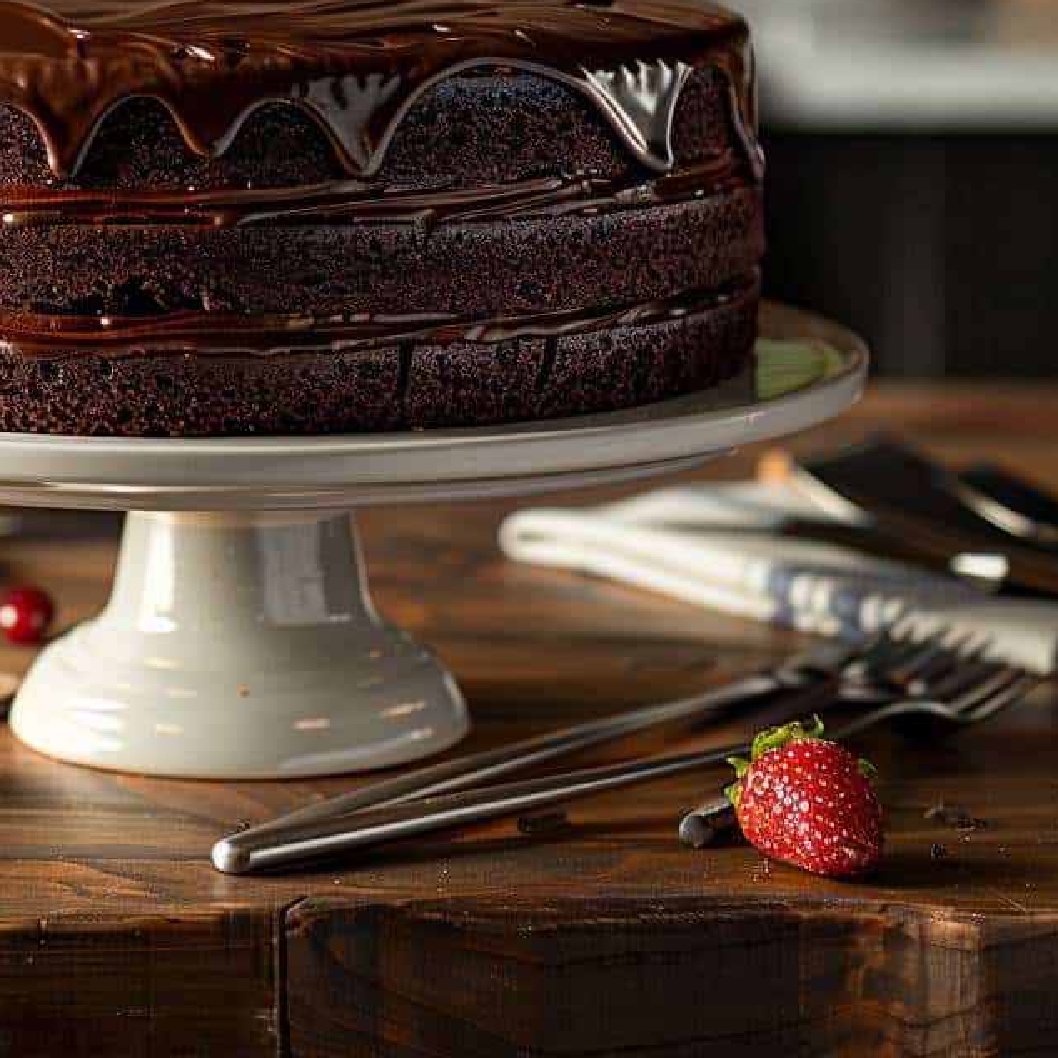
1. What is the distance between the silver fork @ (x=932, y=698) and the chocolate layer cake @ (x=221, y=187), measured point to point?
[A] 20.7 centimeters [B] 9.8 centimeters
A
